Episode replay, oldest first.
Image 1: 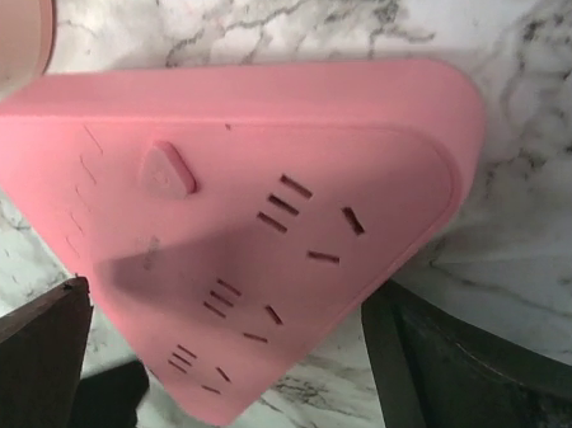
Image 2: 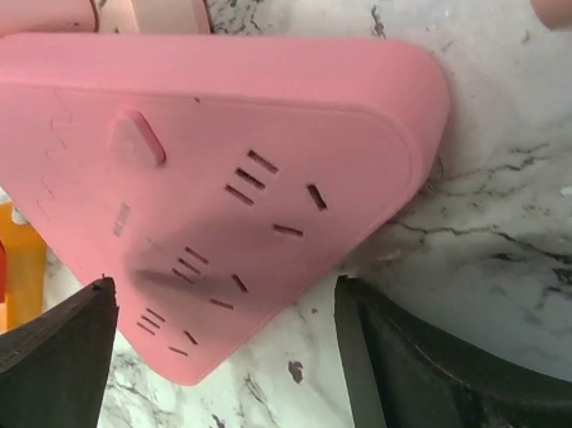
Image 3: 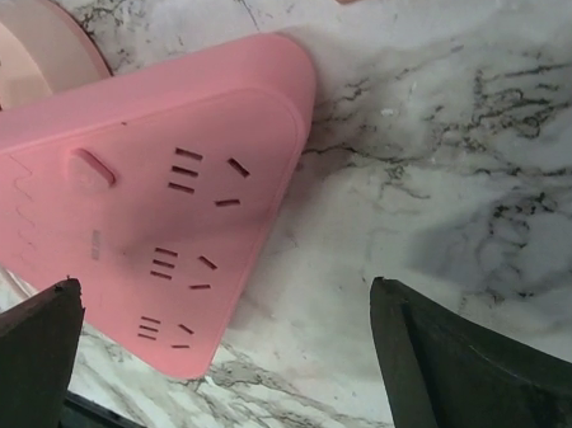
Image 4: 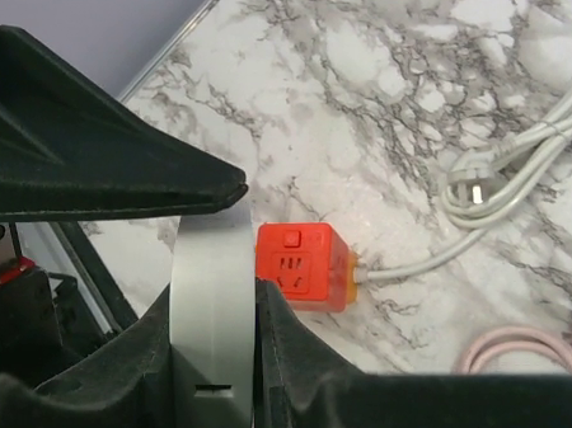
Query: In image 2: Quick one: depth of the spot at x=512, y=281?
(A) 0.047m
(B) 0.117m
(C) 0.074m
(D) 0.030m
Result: B
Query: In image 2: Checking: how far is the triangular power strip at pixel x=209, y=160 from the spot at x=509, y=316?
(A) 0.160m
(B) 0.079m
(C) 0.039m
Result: B
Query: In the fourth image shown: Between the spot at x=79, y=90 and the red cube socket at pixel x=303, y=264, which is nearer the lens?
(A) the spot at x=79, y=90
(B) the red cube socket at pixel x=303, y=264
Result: A
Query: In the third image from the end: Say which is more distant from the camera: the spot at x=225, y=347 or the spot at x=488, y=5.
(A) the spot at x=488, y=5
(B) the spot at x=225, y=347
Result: B
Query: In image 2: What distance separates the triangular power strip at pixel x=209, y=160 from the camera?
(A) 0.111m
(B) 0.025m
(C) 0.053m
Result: A
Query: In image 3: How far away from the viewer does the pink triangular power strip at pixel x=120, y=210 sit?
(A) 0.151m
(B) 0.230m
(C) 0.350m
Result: A
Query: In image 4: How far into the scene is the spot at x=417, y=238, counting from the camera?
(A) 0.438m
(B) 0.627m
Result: A
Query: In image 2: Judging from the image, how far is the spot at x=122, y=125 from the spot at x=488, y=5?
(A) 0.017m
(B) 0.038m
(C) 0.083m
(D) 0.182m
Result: C
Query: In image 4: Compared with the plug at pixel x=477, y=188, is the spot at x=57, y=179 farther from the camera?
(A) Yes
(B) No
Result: B
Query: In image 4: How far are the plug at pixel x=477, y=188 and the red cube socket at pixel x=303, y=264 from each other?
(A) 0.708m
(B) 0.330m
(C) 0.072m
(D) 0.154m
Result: D
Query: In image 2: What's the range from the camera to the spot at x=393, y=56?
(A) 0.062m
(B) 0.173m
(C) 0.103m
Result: C
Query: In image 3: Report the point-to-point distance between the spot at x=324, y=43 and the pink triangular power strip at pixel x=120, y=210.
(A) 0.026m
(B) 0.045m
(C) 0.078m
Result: C
